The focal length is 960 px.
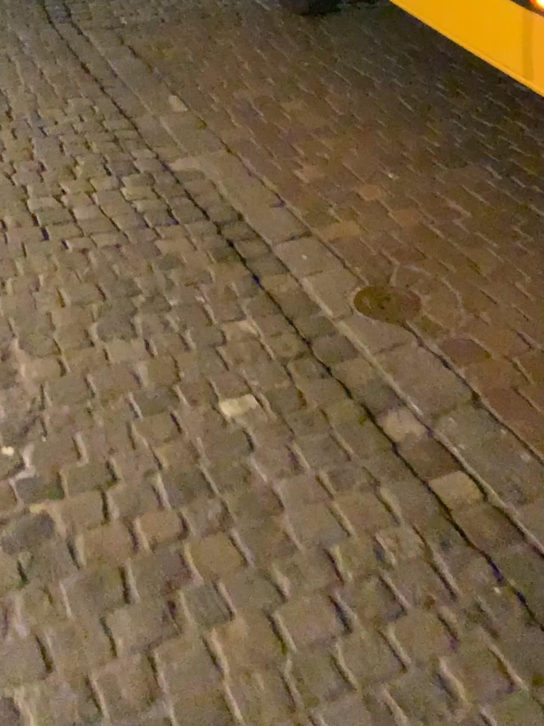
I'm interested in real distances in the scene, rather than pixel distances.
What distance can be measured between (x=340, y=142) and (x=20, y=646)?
2336 mm

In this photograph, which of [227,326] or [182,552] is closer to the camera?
[182,552]

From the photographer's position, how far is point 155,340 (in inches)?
92.2

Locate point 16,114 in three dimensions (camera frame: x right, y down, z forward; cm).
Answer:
(-97, -94, 359)

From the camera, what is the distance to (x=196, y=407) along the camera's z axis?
2.13m

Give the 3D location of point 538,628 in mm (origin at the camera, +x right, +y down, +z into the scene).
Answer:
(452, 447, 1664)

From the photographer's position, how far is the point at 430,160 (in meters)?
3.31

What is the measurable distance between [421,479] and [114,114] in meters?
2.23

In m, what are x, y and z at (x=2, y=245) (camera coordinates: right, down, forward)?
(-0.76, -0.33, 2.71)

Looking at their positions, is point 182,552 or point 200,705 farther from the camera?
point 182,552

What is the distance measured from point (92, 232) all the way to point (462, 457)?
1.34 meters

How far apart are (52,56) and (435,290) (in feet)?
8.07

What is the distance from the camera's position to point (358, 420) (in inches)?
83.6

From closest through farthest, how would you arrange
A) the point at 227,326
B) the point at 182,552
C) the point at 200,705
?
1. the point at 200,705
2. the point at 182,552
3. the point at 227,326

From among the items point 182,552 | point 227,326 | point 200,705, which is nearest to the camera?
point 200,705

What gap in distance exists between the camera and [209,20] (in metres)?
4.70

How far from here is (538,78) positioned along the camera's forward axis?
9.47 feet

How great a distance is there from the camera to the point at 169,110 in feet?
12.1

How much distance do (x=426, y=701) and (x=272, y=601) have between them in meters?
0.31

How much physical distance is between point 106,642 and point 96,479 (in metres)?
0.39

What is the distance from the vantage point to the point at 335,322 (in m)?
2.45

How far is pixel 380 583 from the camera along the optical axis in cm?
173
